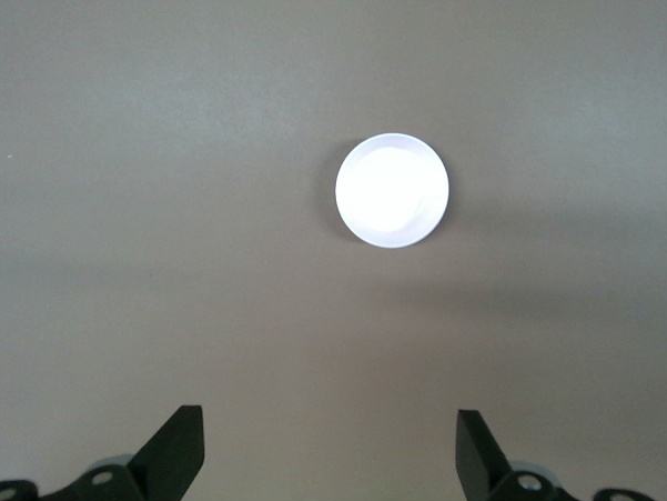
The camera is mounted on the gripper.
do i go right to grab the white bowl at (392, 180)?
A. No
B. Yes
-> B
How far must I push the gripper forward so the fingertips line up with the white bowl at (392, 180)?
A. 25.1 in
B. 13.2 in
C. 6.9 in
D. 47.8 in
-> B
